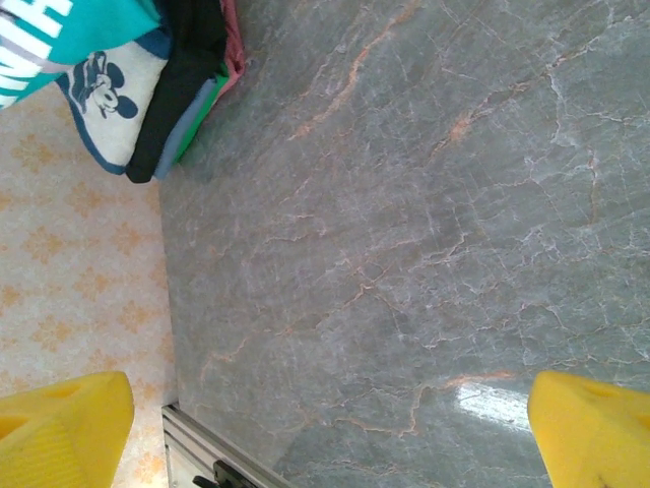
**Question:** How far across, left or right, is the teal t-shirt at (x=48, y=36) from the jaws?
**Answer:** Approximately 177mm left.

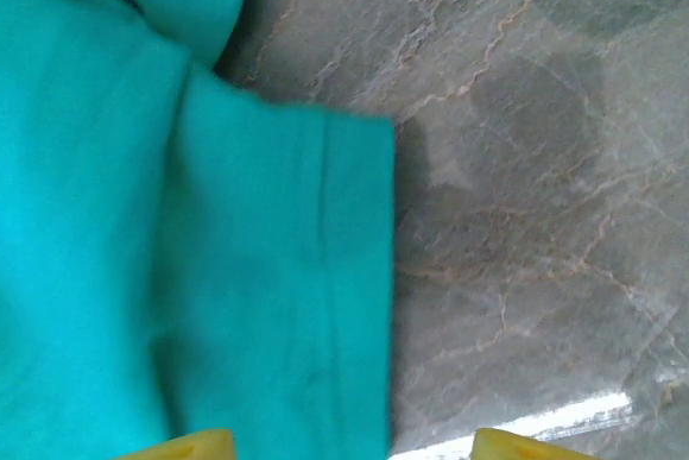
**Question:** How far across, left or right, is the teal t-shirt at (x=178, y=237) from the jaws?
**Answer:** Approximately 48mm left.

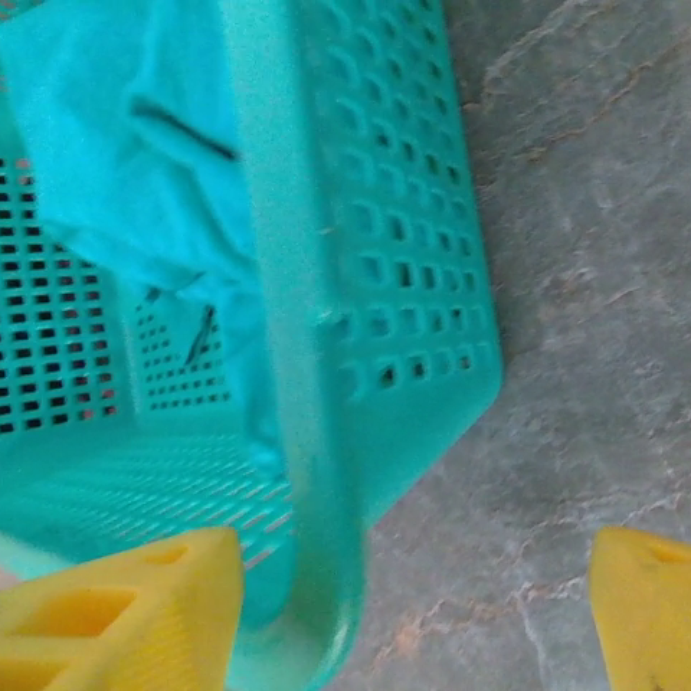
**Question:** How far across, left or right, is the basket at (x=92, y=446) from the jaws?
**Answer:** Approximately 197mm left.

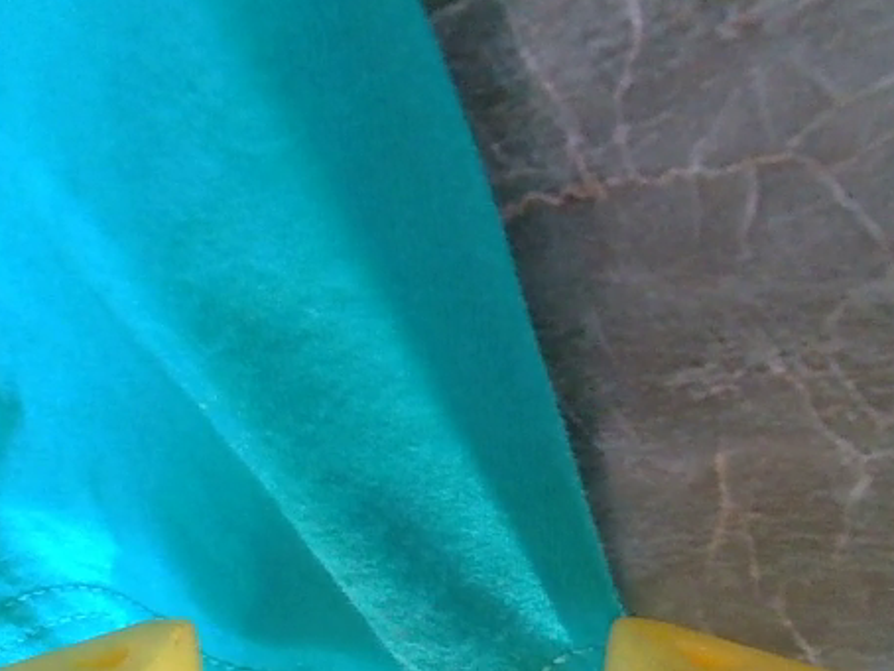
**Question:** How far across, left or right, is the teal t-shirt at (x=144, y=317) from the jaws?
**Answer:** Approximately 27mm left.

